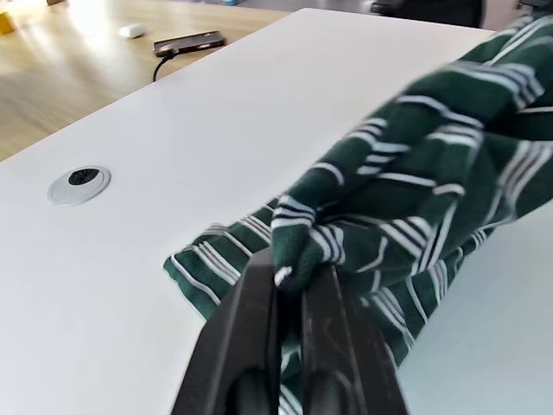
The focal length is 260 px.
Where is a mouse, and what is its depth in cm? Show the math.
Pixel: (133, 30)
Edge pixels: (118, 31), (145, 31)
Apparent span = 145 - 118 = 27 px
True span ~ 5.9 cm
Depth = focal length * true span / apparent span = 260 * 5.9 / 27 = 56.8 cm
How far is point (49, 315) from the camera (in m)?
0.187
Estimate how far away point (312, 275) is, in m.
0.071
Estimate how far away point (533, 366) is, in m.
0.150
